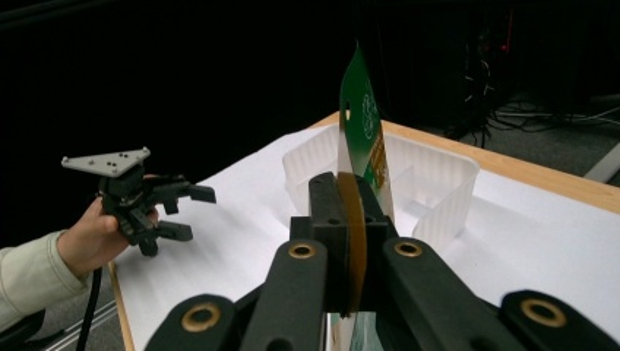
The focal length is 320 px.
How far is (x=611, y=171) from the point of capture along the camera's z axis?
4.058 feet

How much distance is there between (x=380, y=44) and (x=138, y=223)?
5.090 ft

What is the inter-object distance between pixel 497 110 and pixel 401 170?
1791 mm

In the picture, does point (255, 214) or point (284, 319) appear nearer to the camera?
point (284, 319)

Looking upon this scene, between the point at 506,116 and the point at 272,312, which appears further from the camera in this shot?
the point at 506,116

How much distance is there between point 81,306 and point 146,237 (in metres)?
1.18

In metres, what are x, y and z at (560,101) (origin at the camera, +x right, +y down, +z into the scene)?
(1.195, -0.350, 1.499)

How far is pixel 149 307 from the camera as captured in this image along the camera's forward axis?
0.40 m

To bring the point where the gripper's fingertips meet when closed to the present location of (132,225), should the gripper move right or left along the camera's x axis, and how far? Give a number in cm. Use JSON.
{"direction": "left", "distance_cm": 22.3}

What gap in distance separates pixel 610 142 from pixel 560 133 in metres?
0.19

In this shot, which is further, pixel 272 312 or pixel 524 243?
pixel 524 243

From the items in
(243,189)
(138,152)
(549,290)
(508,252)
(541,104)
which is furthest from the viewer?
(541,104)

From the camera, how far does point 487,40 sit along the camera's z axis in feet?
5.80

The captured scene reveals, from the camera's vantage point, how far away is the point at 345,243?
0.255 ft

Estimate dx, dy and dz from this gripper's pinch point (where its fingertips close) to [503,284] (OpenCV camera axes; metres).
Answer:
(0.193, 0.107, 0.216)

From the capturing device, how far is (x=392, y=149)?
445 millimetres

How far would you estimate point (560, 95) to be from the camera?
4.902 ft

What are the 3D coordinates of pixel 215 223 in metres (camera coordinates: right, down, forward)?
(-0.152, 0.078, 0.516)

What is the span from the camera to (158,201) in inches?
17.61

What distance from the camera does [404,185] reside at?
418mm

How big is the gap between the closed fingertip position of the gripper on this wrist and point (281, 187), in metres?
0.45

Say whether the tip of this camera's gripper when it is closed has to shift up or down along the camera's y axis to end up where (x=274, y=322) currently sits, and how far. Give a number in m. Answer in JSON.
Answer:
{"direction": "down", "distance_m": 0.017}

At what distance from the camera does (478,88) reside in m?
1.76

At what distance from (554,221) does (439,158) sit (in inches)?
6.05

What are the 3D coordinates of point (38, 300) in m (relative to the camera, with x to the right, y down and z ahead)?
(-0.336, 0.156, 0.392)

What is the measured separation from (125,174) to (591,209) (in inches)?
22.46

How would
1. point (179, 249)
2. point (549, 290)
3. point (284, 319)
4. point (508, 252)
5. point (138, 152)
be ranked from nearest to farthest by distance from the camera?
point (284, 319), point (549, 290), point (508, 252), point (138, 152), point (179, 249)
